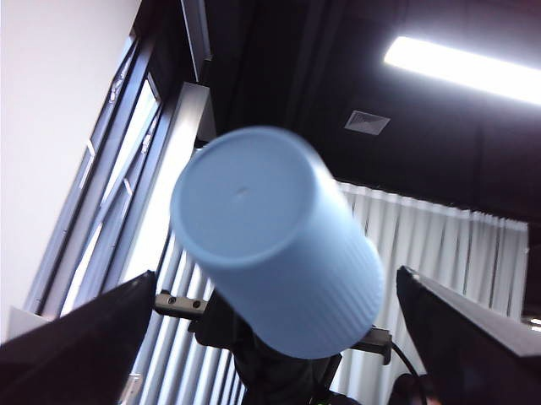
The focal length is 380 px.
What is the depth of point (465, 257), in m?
3.583
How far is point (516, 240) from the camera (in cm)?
364.0
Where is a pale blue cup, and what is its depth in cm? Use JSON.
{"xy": [262, 215], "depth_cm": 12.0}
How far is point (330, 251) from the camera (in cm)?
12.2
